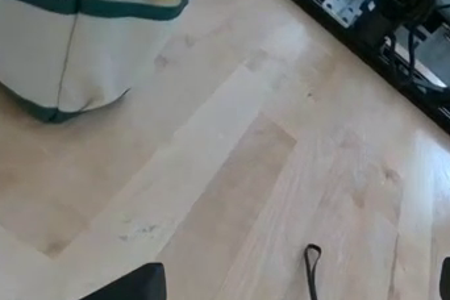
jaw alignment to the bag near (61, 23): left: 11.4 cm / up: 6.7 cm
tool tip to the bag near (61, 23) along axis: 14.0 cm
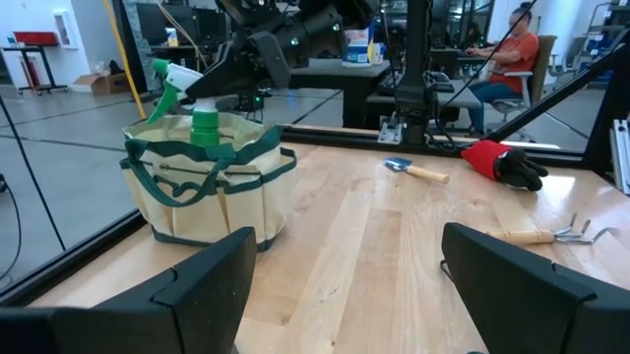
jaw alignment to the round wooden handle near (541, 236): right: 27.8 cm / down: 15.1 cm
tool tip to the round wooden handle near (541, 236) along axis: 26.2 cm
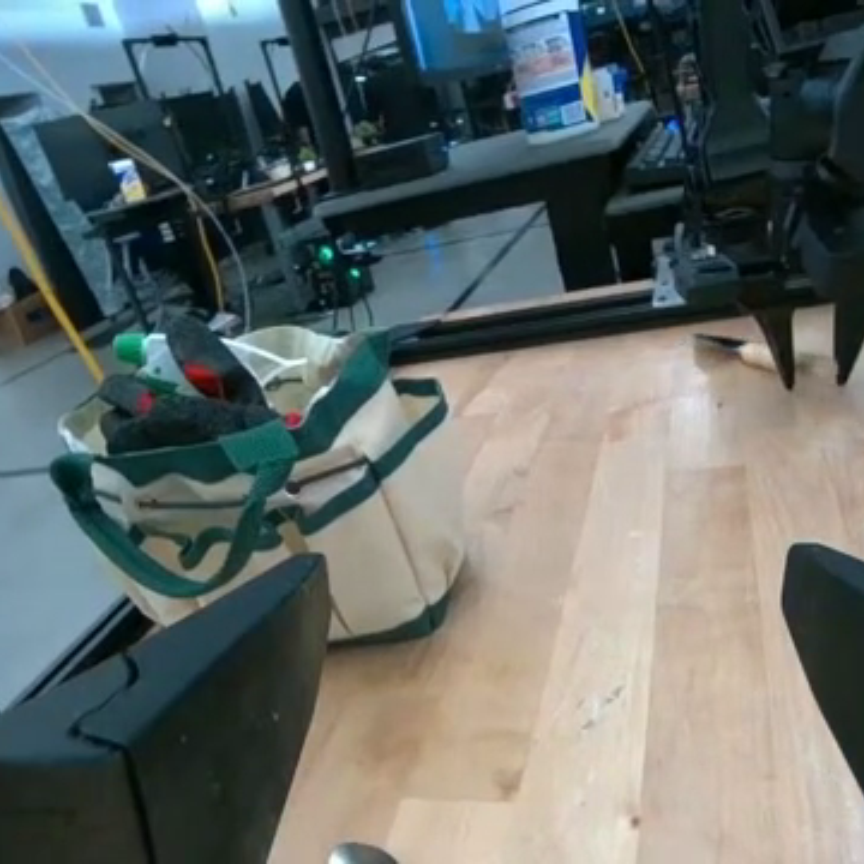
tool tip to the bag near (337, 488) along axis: 20.5 cm
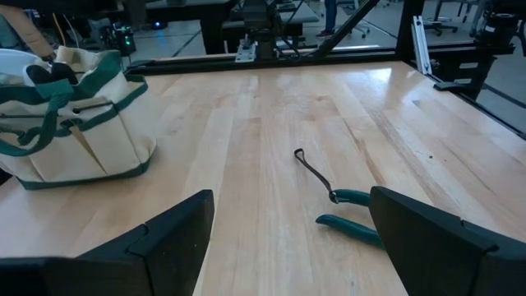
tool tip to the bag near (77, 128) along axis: 15.7 cm
